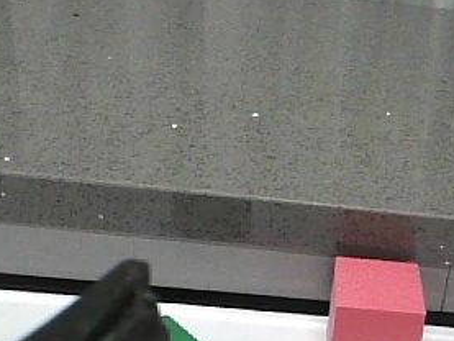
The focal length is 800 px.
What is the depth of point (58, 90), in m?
0.70
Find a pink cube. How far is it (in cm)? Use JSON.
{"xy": [379, 295], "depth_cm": 53.3}
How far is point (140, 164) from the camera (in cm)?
59.5
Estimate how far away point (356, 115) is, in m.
0.73
